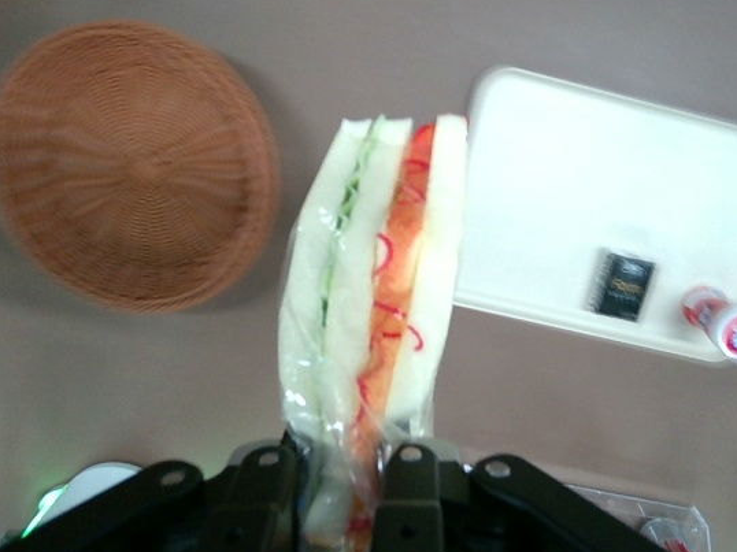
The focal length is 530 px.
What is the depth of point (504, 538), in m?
0.105
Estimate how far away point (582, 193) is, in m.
0.593
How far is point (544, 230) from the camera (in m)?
0.603
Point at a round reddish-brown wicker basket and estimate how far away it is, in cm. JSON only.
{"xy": [133, 152], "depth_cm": 57.1}
